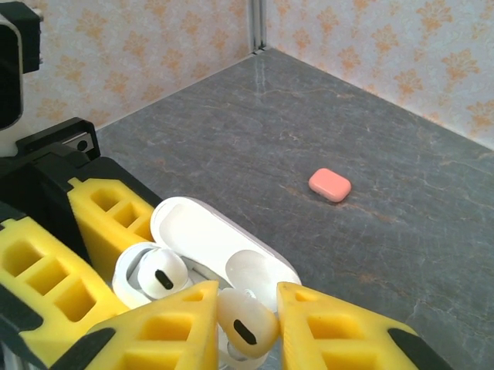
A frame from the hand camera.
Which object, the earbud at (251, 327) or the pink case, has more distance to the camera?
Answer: pink case
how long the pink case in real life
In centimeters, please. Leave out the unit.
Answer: 5.9
